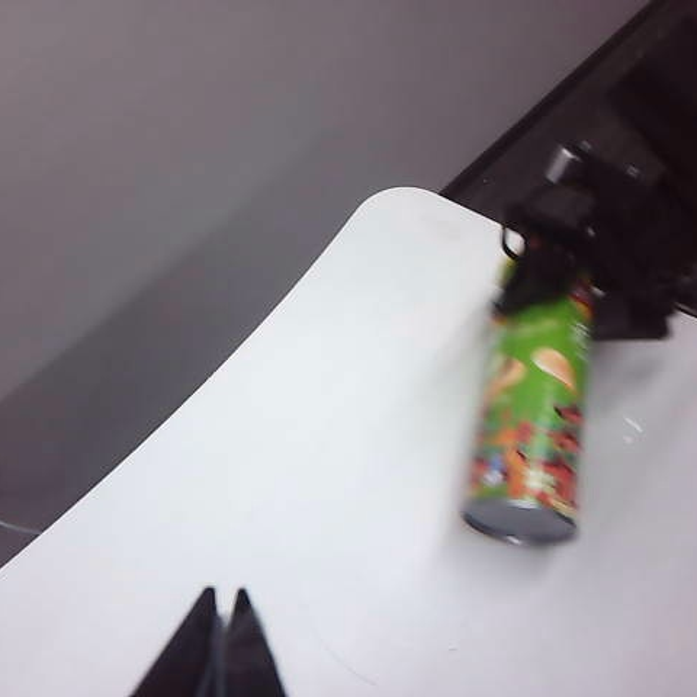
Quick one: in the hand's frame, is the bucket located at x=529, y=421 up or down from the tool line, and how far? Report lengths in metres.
down 0.161
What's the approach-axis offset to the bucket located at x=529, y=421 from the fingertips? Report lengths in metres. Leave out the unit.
0.277
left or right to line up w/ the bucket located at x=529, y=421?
right
